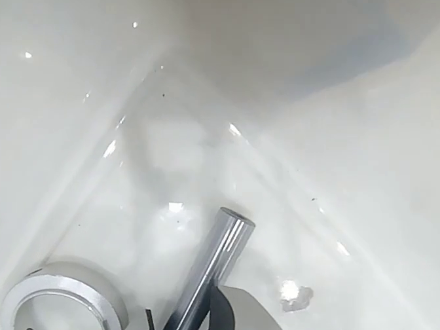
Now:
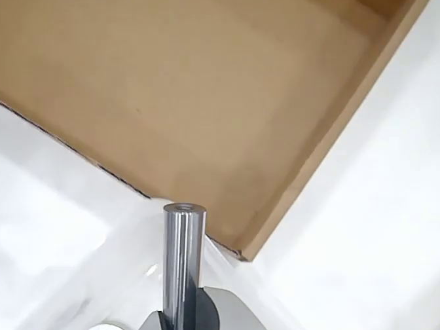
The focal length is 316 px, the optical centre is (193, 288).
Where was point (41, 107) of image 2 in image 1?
out of view
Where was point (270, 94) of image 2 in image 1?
out of view
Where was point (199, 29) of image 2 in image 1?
out of view
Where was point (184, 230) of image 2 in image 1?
moved
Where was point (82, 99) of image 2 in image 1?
out of view
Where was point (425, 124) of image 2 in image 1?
out of view
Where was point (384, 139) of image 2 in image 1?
out of view
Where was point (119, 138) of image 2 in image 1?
out of view
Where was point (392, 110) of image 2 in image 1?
out of view
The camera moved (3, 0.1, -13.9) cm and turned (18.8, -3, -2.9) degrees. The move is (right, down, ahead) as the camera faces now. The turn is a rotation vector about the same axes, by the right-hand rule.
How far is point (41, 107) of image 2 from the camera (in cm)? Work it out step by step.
Match in image 1: out of view, so can't triangulate
Depth ≈ 24.5 cm
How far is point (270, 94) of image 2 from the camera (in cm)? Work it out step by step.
Match in image 1: out of view, so can't triangulate
Depth ≈ 23.4 cm
